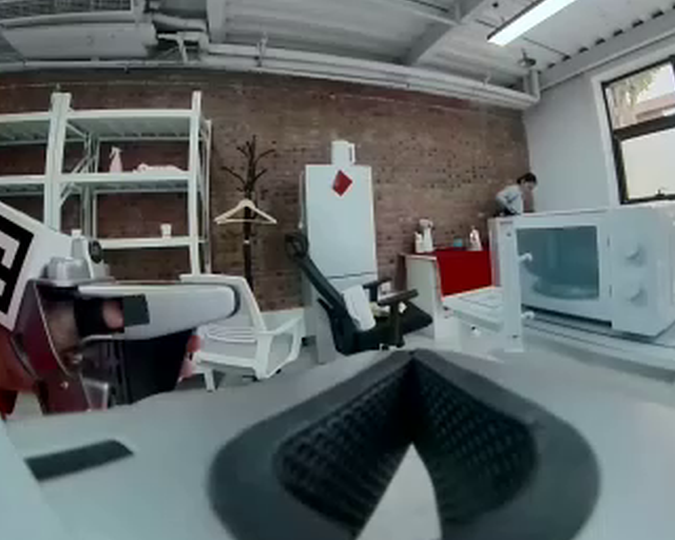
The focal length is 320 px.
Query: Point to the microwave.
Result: <614, 268>
